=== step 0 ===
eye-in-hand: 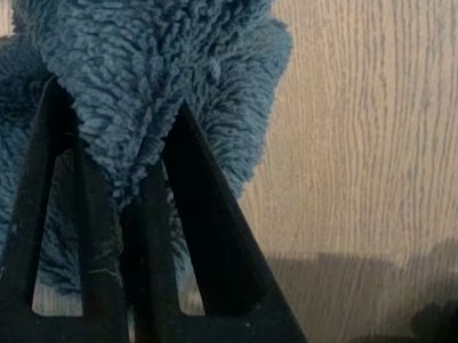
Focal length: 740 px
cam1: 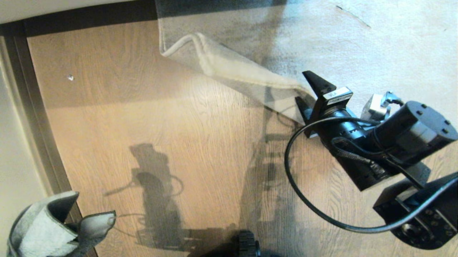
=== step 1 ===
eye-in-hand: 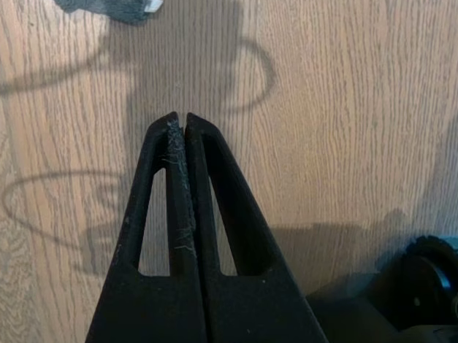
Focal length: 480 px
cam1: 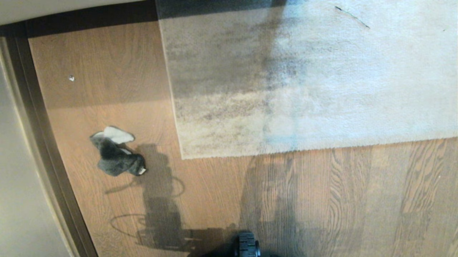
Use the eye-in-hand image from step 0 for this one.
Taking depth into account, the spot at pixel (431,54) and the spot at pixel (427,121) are 48mm apart.
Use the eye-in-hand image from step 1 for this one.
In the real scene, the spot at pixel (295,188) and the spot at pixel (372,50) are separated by 162mm, point to point.
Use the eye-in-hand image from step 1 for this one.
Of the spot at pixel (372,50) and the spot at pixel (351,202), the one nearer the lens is the spot at pixel (372,50).
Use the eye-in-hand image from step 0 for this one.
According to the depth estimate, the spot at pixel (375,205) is 568mm from the camera.
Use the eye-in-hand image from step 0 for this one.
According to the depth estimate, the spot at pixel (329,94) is 520mm from the camera.
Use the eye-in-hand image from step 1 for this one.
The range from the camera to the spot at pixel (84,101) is 463mm.
